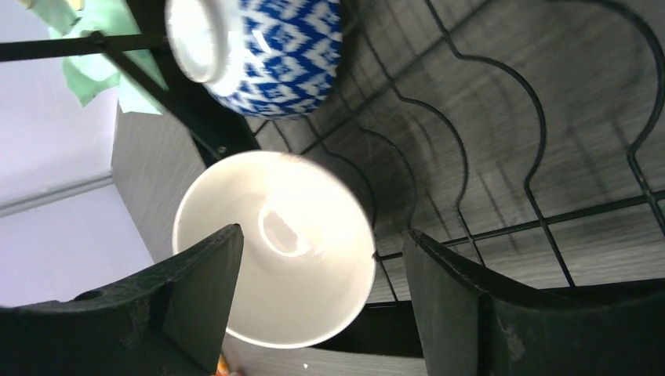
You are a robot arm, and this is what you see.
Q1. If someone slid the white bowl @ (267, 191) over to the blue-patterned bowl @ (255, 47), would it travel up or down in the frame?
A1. up

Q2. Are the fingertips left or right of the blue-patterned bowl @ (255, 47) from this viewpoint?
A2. right

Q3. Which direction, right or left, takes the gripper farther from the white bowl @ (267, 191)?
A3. right

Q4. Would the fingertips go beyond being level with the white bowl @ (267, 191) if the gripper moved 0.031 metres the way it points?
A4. nope

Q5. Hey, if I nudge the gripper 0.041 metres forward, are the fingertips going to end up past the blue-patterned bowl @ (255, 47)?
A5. nope

